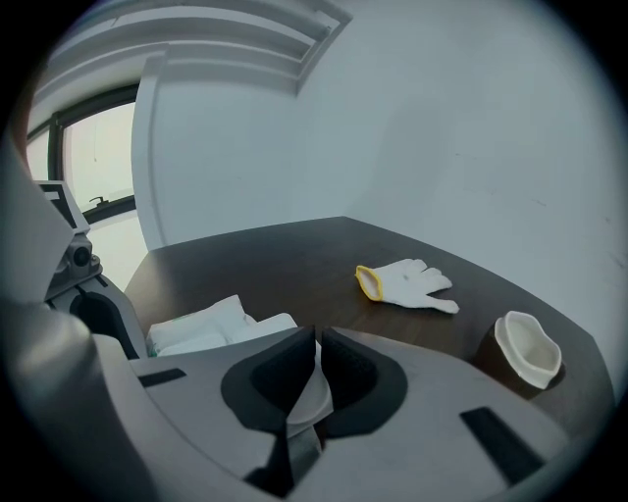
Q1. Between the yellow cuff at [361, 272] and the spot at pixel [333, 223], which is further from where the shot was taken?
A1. The spot at pixel [333, 223]

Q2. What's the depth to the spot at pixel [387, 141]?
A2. Around 49.2 cm

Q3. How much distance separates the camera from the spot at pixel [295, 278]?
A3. Around 25.2 cm

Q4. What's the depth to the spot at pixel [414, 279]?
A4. Around 24.8 cm

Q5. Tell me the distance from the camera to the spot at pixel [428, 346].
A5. Around 13.6 cm

